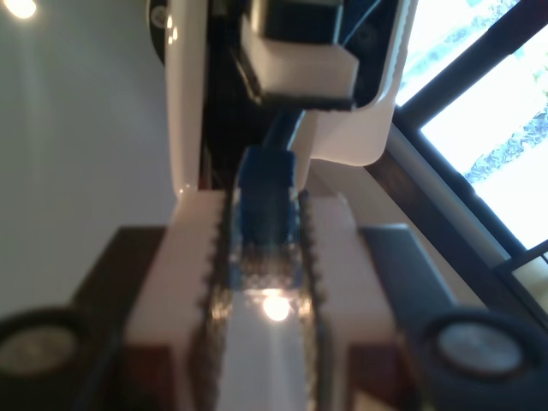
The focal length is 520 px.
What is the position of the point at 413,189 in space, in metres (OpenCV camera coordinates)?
(0.716, -0.097, 2.633)

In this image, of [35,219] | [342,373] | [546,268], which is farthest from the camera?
[546,268]

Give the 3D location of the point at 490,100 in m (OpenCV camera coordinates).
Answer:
(1.050, -0.521, 2.530)

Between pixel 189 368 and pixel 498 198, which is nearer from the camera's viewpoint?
pixel 189 368

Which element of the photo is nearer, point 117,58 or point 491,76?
point 117,58

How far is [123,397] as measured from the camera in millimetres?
76

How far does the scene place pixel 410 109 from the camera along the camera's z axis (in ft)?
8.766

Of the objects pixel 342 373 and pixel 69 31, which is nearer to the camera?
pixel 342 373

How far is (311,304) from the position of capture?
3.47 inches

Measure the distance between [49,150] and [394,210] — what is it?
5.305 ft

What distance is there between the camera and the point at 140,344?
0.075m

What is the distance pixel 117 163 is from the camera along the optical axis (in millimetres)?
1797

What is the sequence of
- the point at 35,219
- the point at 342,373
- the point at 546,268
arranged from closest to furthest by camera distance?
the point at 342,373
the point at 35,219
the point at 546,268

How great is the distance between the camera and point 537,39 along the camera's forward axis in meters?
2.422

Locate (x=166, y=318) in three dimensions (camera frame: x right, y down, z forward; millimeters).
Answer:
(-16, 17, 81)

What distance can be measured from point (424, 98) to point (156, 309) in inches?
107.76

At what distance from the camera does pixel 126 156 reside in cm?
182.7

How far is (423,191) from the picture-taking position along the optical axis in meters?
2.603

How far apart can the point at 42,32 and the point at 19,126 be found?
0.392 meters

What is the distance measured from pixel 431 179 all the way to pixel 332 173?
0.494m

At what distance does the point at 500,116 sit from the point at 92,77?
1.851m

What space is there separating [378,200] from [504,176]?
60.2 centimetres

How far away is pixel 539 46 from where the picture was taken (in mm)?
2427
